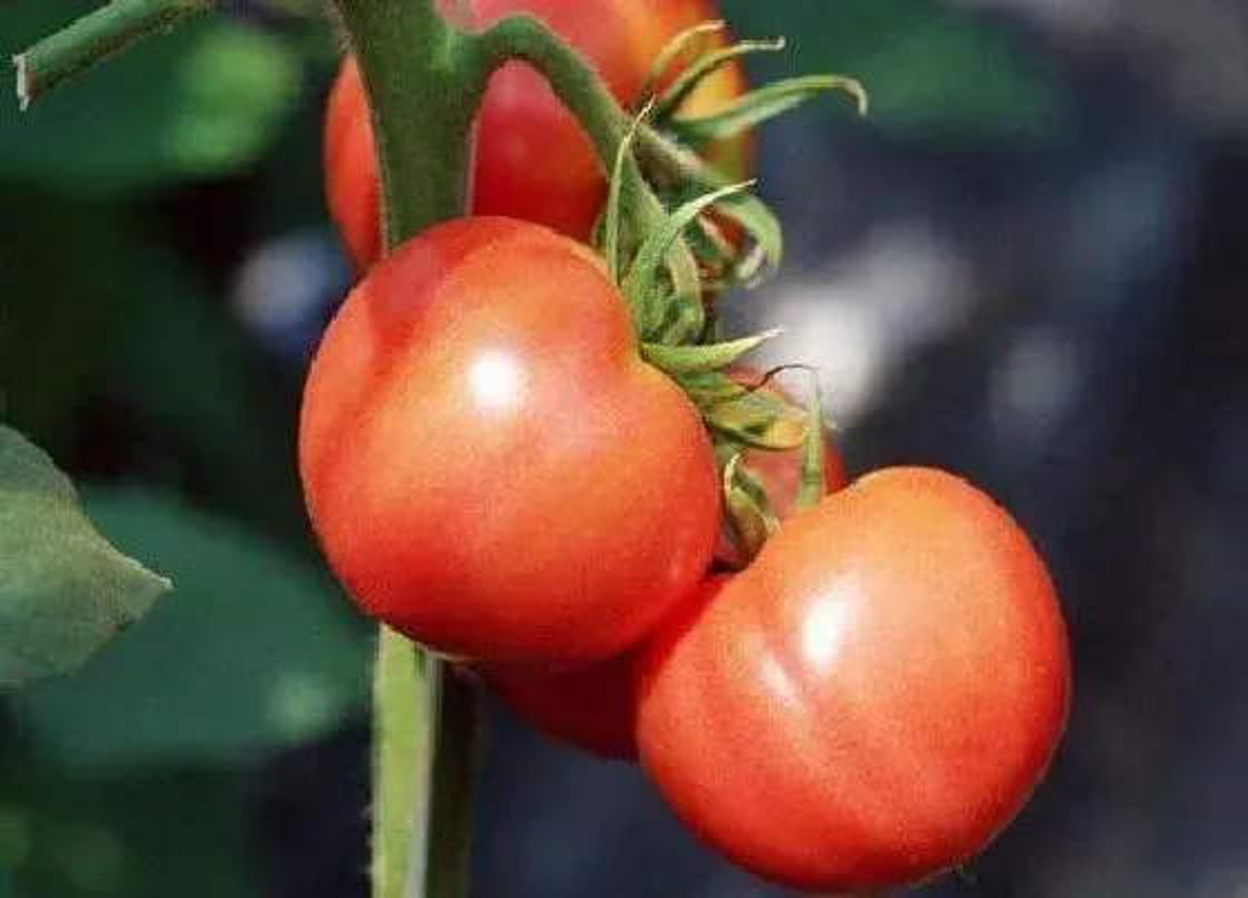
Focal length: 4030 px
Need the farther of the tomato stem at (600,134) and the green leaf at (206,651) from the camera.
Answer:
The green leaf is farther.
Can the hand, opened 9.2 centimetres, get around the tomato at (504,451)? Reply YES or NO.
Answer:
YES
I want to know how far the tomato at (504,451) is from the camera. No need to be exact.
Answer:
Somewhere near 58 centimetres.
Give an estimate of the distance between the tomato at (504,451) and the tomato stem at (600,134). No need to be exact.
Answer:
The distance is about 6 centimetres.
